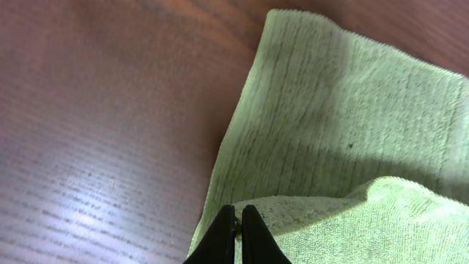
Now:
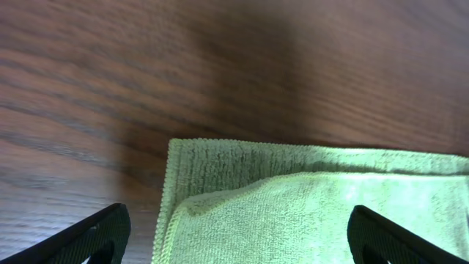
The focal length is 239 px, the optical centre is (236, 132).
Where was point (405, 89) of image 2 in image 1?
out of view
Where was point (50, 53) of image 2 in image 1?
out of view
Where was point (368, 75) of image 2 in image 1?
[464, 0]
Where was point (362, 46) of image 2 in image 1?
out of view
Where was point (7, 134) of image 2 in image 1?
out of view
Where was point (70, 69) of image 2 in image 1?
out of view
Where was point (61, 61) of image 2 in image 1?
out of view
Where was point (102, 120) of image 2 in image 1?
out of view
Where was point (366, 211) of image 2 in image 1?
on the gripper
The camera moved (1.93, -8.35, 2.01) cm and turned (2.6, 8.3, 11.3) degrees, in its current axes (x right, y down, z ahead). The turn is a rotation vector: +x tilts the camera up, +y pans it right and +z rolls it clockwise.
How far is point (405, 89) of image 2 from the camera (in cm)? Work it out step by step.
Match in image 1: out of view, so can't triangulate
Estimated depth ≈ 22.2 cm
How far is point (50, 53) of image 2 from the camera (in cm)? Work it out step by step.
Match in image 1: out of view, so can't triangulate
Estimated depth ≈ 13.0 cm
